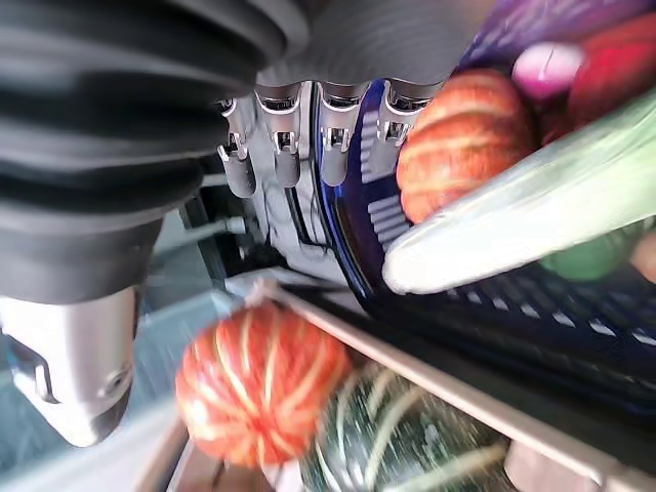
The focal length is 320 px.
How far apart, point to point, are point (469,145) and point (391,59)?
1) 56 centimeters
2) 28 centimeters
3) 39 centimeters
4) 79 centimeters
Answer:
2)
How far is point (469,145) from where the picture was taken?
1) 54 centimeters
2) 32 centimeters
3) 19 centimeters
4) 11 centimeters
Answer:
2)
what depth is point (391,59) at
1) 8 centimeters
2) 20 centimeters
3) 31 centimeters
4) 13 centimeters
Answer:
1)
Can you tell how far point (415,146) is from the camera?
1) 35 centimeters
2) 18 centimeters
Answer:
1)
